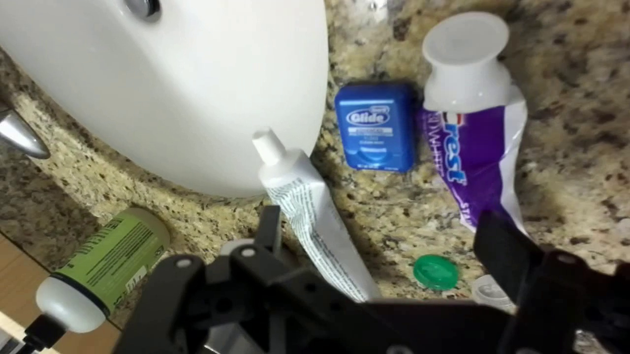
### If you cropped inward from the right edge of this photo, which would be cut off first, the white tube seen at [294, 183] or the green cap seen at [436, 274]?
the green cap

### Sweeping the green cap seen at [436, 274] closer to the white tube: fingers go on which side of the green cap seen at [436, 274], right or left, in the camera view?
right

### If the items were listed from top to bottom as they appear in the image, would the green cap seen at [436, 274] come after the white tube?
yes

### Working up from the photo's lower edge, would the white tube be met later than the green cap seen at [436, 274]?
yes

